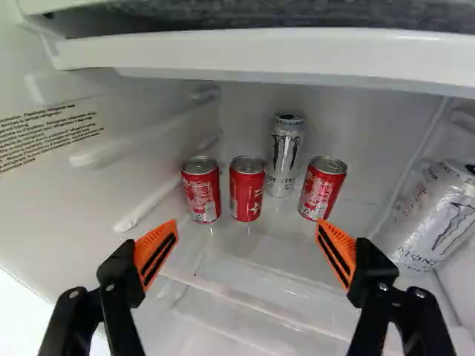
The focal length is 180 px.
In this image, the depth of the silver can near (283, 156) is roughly 30.8 centimeters.
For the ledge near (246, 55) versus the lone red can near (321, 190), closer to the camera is the ledge.
